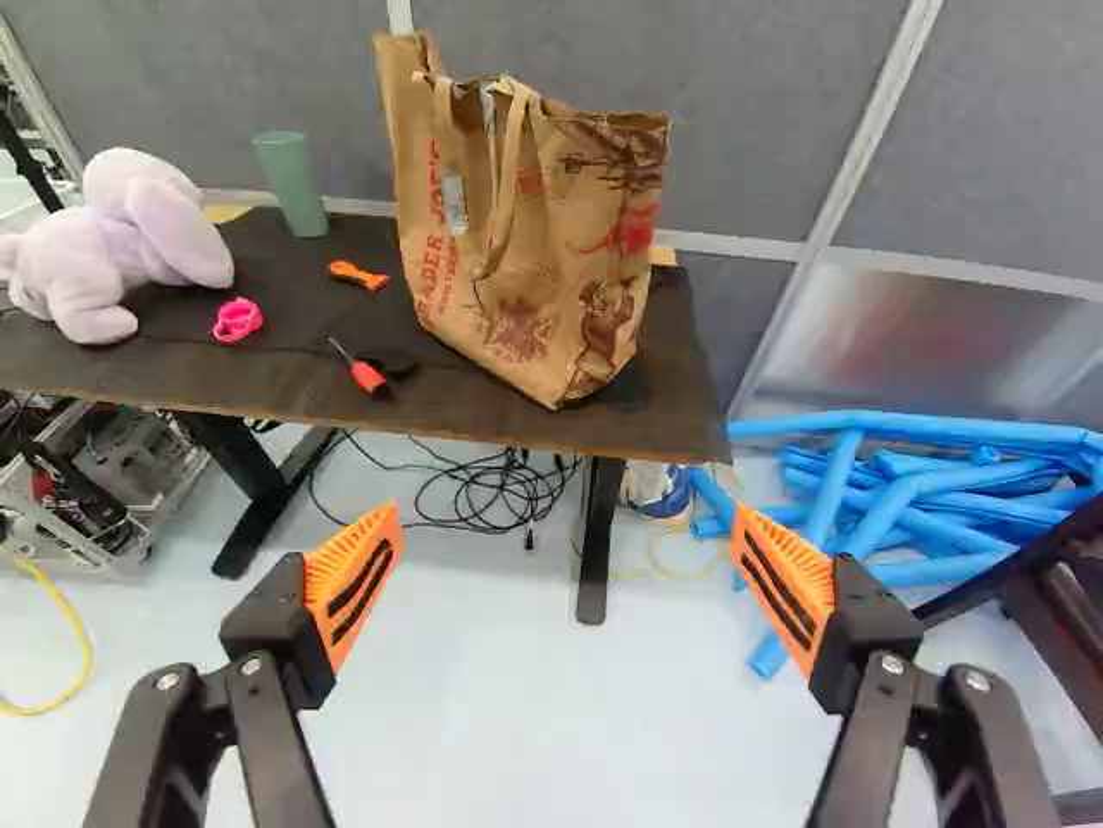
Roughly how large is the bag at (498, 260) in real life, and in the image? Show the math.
True size ≈ 29.6 cm
Edges: (484, 364), (522, 85)
Apparent size = sqrt((522 - 484)^2 + (364 - 85)^2) = 282 px
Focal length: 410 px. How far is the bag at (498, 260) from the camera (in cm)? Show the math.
Depth = focal length * true size / apparent size = 410 * 29.6 / 282 = 43.0 cm
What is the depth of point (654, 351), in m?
0.635
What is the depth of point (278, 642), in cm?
10.9
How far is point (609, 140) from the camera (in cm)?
31.3
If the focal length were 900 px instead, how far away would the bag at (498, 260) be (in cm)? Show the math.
Depth = focal length * true size / apparent size = 900 * 29.6 / 282 = 94.5 cm
